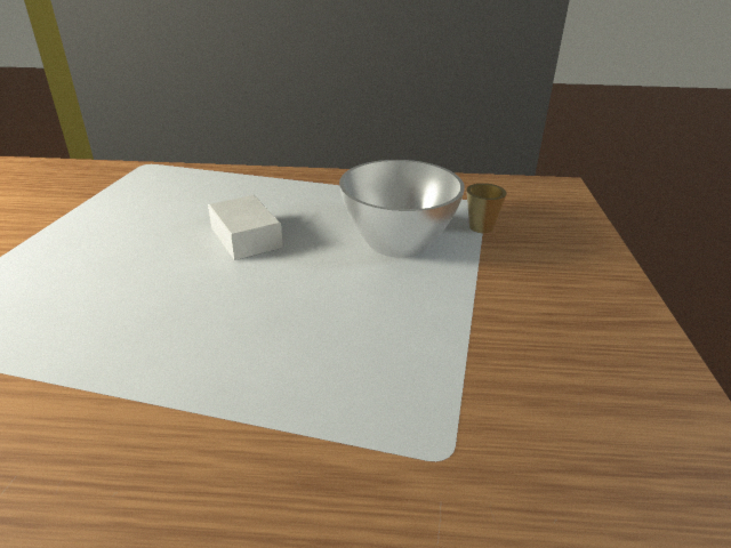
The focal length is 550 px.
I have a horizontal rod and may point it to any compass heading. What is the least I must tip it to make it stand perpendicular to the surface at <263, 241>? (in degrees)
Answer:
0
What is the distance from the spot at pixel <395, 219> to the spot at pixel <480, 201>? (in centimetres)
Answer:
13.3
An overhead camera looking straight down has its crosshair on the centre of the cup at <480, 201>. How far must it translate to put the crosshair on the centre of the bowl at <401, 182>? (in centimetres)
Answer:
11.0
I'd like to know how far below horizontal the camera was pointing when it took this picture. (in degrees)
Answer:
33
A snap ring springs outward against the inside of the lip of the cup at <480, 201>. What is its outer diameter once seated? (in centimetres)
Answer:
3.7
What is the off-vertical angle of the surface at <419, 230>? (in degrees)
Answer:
21
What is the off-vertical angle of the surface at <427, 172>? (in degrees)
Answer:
12
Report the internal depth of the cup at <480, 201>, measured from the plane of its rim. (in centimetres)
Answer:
4.5
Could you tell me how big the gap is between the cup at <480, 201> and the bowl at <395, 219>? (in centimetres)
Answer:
2.3
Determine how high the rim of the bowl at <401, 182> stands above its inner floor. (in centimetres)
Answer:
7.1
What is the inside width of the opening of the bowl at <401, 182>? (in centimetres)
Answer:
12.8
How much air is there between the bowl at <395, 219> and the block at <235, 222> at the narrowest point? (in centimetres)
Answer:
7.4
